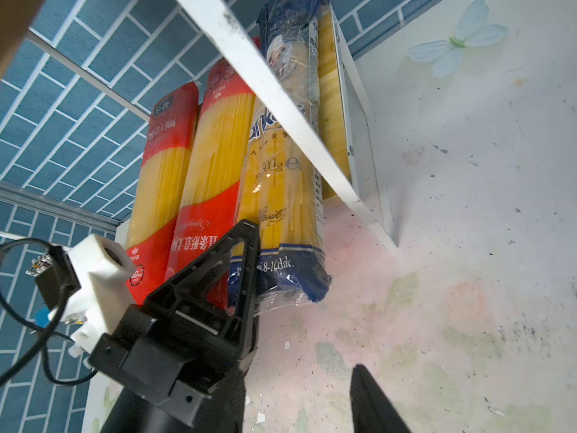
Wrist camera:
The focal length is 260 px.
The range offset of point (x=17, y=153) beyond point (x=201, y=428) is 49.5 cm.
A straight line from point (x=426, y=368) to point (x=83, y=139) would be 71.6 cm long.
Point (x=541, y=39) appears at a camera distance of 31.1 cm.
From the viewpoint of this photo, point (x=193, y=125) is 33.9 cm away.
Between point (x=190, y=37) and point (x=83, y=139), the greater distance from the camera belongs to point (x=83, y=139).
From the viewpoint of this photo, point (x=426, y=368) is 26.1 cm away.
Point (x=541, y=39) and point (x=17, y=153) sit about 91.3 cm from each other.
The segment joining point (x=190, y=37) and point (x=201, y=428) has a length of 51.3 cm.
